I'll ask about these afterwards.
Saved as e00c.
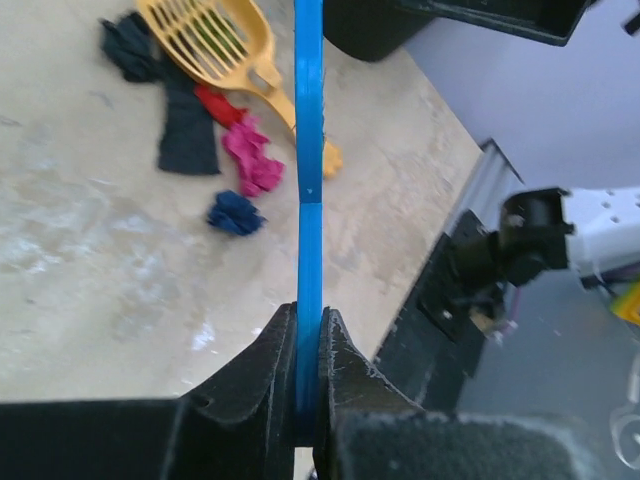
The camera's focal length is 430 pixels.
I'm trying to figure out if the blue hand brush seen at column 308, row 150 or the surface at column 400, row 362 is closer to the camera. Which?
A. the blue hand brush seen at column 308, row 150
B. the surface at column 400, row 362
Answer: A.
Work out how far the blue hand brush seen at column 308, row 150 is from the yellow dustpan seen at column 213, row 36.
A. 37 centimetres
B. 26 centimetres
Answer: A.
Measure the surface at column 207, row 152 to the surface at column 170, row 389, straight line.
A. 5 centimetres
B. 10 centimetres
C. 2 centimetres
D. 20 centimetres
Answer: D.
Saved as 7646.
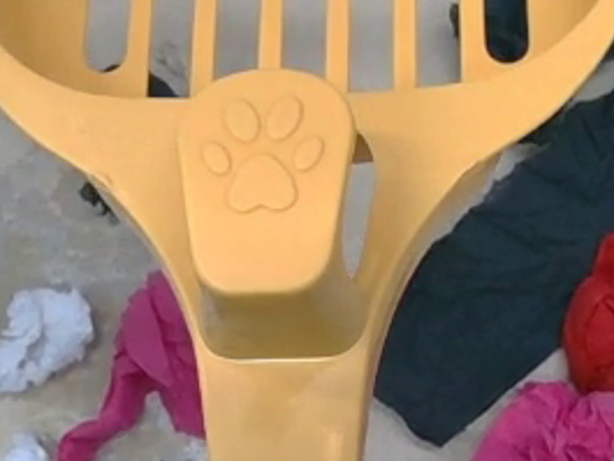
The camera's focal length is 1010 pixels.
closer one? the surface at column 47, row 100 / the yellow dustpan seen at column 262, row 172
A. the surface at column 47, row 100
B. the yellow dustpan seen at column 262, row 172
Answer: B.
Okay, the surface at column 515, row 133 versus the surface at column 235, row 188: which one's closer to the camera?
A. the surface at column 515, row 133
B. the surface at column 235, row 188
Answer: B.
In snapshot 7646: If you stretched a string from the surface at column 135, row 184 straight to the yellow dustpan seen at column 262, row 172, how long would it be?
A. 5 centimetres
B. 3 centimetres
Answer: B.
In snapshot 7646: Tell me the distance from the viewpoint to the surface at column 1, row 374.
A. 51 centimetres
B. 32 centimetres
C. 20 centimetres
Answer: B.
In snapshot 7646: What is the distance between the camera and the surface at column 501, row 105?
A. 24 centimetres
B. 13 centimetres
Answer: B.
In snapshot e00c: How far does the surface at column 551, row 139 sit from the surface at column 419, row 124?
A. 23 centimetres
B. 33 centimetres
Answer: A.
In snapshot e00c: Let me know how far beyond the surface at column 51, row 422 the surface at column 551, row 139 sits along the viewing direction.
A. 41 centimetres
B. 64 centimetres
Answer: B.
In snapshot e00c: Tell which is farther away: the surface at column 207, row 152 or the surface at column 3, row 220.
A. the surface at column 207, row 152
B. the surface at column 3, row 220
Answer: A.
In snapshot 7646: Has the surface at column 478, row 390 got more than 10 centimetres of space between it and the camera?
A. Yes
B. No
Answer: A.
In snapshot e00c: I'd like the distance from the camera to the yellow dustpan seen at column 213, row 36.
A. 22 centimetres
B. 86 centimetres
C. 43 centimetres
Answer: C.
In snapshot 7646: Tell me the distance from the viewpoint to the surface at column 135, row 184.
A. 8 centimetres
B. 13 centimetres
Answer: B.
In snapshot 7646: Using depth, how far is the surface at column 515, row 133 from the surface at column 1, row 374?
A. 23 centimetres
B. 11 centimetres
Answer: A.
